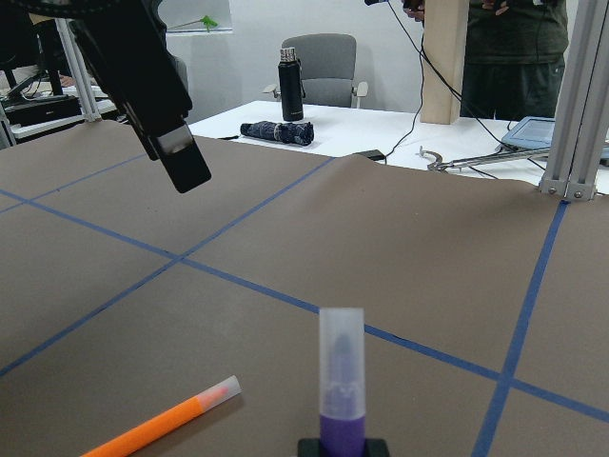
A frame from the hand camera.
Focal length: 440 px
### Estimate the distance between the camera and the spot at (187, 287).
51.9 cm

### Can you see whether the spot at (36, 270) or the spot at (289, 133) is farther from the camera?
the spot at (289, 133)

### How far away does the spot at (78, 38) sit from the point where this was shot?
22.6 cm

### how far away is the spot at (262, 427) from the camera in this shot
34.5 cm

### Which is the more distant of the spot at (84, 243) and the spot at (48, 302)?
the spot at (84, 243)

